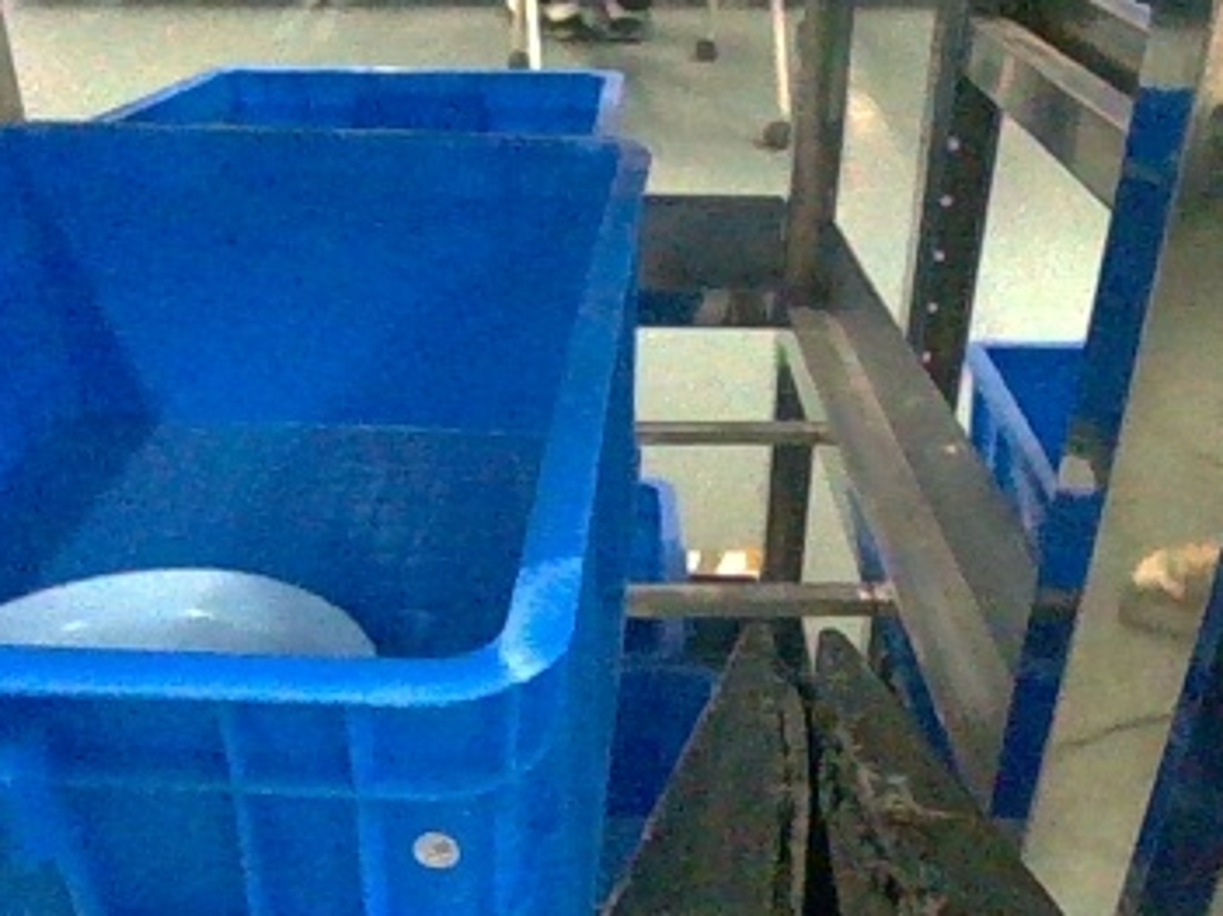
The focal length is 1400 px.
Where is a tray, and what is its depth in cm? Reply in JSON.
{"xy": [168, 611], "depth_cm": 56.3}
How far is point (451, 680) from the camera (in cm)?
28.6
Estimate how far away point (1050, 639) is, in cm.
45.6
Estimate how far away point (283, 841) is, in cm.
30.4
